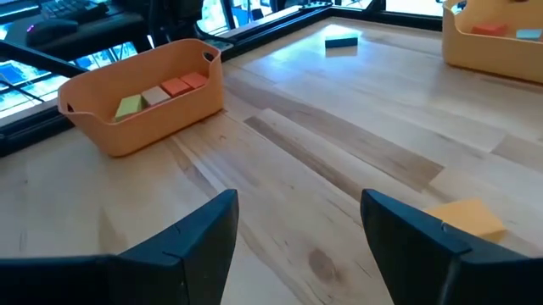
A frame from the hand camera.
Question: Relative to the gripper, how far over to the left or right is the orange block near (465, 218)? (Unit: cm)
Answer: Maybe 11.7cm to the right.

